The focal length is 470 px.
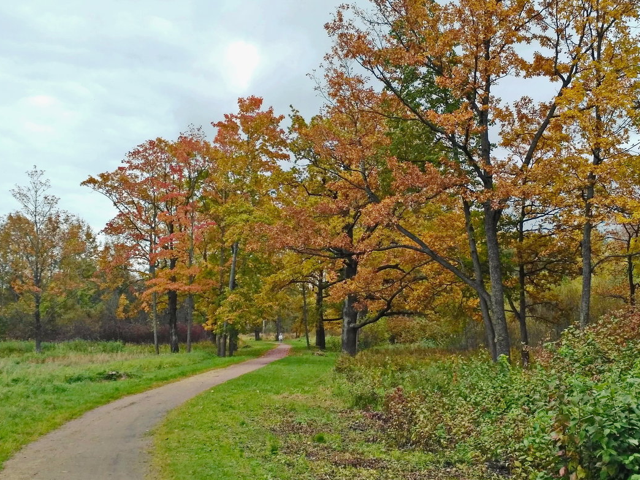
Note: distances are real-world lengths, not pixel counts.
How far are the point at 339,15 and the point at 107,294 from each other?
96.3 ft

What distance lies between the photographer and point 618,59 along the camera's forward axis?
12720mm

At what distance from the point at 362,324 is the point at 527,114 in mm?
11166

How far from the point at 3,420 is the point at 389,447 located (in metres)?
7.21

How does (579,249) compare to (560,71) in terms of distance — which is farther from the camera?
(579,249)

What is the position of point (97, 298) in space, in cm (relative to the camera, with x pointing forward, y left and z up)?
(4815, 2285, -603)

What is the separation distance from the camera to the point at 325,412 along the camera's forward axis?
10200 millimetres

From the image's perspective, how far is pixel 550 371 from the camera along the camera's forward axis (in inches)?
252

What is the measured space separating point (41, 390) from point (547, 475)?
11869mm

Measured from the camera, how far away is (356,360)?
620 inches

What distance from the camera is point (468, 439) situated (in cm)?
648

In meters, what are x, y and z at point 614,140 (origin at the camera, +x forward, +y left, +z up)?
(12.59, -7.72, 2.61)

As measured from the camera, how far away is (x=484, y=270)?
52.4 ft

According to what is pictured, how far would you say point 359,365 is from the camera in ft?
47.8

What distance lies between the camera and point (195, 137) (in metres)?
25.1

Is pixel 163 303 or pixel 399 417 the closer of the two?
pixel 399 417

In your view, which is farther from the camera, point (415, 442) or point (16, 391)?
point (16, 391)

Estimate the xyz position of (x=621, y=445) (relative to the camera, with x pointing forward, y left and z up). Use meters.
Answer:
(3.98, -2.50, -1.71)

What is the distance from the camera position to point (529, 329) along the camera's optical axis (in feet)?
85.4

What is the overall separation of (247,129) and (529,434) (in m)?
19.8

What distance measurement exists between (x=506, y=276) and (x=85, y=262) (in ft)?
140

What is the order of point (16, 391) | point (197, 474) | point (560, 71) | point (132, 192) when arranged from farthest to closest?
point (132, 192), point (560, 71), point (16, 391), point (197, 474)

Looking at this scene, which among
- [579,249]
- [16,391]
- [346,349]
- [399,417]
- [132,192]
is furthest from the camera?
[132,192]
